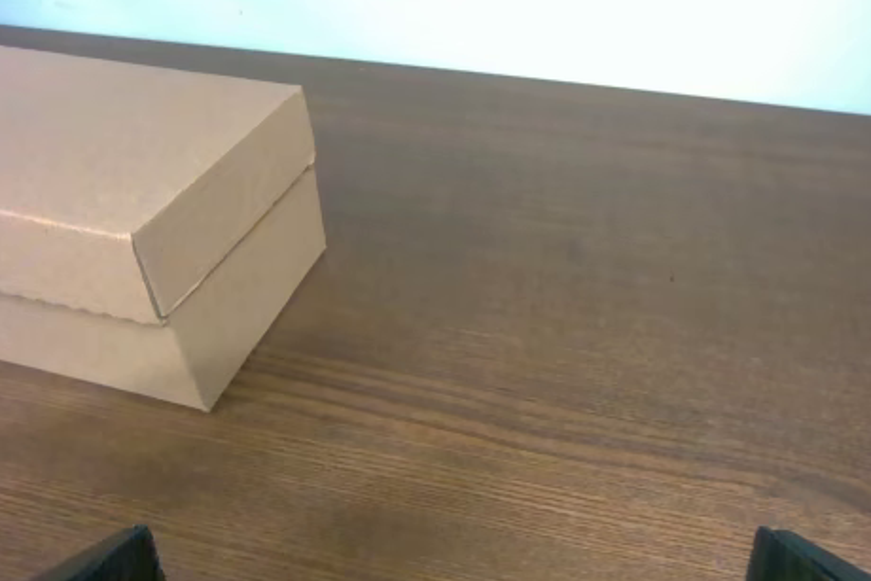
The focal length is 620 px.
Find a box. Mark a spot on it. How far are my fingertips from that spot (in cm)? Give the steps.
Where the fingertips would meet: pixel (459, 558), depth ≈ 9.5 cm
Box: pixel (93, 220), depth ≈ 21.9 cm
Forward = object depth - fingertip depth = 21.9 - 9.5 = 12.4 cm
Right of the fingertips ≈ -13.2 cm
Down from the fingertips ≈ -7.5 cm
Distance = sqrt(forward^2 + right^2 + down^2) = sqrt(12.4^2 + (-13.2)^2 + (-7.5)^2) = 19.6 cm
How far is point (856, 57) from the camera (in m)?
0.510
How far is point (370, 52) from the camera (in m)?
0.587
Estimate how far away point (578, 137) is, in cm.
49.2
